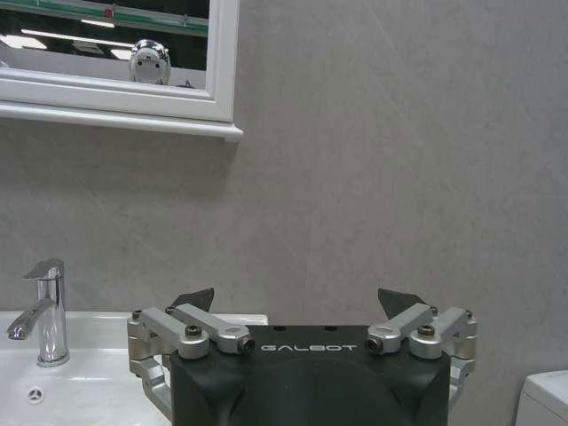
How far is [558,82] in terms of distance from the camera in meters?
0.69

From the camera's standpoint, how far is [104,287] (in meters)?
0.66

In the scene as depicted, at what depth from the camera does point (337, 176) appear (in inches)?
26.13

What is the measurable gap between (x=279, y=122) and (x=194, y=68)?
169mm

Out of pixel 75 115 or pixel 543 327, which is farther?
pixel 543 327

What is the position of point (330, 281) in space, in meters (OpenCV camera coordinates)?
(0.105, 0.135, 0.701)

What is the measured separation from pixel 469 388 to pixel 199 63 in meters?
0.89

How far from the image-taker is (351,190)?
2.202ft

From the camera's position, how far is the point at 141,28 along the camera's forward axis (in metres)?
0.57

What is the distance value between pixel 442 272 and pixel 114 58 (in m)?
0.74

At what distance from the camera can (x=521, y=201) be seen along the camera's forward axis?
2.344 ft

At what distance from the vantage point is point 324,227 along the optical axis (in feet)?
2.23

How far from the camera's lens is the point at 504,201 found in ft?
2.33

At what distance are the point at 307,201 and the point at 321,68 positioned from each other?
0.800ft

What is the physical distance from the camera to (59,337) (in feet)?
1.91

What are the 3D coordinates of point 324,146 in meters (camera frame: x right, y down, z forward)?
(0.086, -0.128, 0.652)

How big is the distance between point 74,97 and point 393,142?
0.55 m

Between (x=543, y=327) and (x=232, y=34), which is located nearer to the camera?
(x=232, y=34)

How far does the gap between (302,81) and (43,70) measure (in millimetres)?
433

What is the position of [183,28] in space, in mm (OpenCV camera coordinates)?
(-157, -307, 569)
